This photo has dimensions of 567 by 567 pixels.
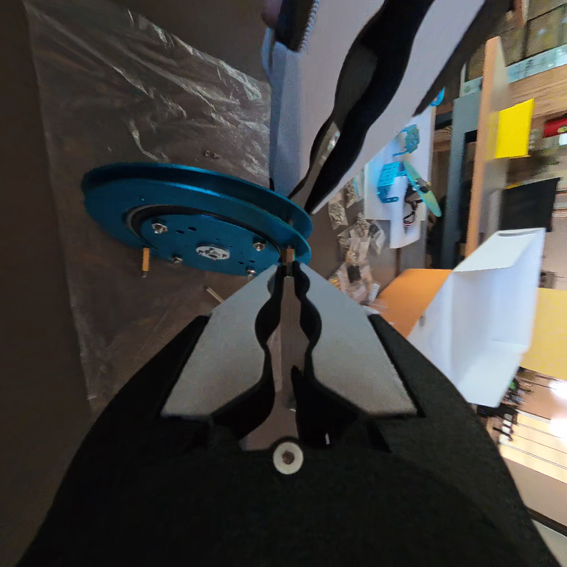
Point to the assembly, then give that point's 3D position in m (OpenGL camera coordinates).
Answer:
[195,229], at (-0.043, 0.026, -0.130)

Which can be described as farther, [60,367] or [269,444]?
[269,444]

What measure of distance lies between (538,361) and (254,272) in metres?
1.348

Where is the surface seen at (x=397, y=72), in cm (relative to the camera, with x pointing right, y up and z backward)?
(4.6, 8.3, -10.5)

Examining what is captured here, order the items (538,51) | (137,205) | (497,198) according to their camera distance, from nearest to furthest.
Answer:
1. (137,205)
2. (497,198)
3. (538,51)

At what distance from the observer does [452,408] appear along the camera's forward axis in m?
0.062

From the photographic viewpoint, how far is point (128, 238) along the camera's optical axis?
6.07 inches

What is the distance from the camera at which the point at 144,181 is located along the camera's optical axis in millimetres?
97

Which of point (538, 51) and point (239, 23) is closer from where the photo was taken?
point (239, 23)

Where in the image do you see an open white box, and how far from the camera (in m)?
[484,316], 0.673 m

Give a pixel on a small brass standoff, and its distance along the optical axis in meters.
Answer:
(285, 257), 0.141 meters

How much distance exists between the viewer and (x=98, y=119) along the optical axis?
0.545 ft

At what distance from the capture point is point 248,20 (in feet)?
0.764

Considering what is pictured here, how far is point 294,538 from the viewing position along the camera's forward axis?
0.132ft

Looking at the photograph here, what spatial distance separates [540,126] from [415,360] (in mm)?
2848

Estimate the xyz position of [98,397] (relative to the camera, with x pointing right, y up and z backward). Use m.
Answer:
(-0.123, -0.076, -0.176)

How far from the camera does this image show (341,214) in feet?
1.163

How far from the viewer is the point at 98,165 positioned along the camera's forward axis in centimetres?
16.7

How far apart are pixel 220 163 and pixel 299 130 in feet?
0.460

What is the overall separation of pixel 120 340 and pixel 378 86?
208 millimetres
